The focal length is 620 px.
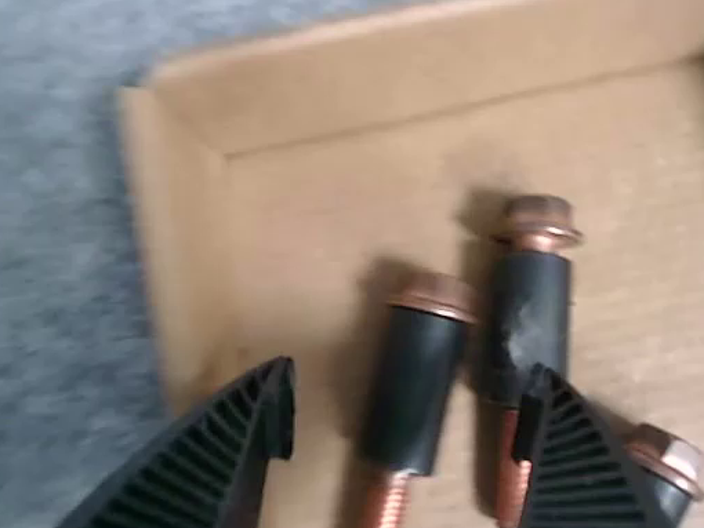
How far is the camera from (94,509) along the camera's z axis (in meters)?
0.08

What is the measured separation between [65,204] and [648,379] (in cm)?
15.2

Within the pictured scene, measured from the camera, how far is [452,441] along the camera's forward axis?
0.489 feet

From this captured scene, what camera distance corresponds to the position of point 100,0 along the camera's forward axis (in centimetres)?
17.3

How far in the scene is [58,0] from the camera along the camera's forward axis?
0.17 m

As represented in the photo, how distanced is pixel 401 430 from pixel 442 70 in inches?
3.30

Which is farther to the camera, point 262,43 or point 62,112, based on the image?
point 62,112

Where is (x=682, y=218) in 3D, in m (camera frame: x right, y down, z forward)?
(0.084, -0.012, 0.160)

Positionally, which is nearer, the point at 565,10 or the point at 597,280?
the point at 565,10

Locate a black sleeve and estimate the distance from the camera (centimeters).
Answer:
(409, 393), 14.3 centimeters

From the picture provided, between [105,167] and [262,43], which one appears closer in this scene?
[262,43]

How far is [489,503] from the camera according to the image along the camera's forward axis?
14.6cm

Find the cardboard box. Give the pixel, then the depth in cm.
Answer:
(297, 112), 15.1 cm

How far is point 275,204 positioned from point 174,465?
83 millimetres

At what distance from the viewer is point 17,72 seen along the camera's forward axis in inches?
6.63

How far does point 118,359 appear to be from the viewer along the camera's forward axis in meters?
0.15

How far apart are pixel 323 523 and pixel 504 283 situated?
0.231ft

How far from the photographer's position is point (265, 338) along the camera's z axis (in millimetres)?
154

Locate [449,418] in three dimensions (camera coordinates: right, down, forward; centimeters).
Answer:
(2.3, 3.7, 15.0)
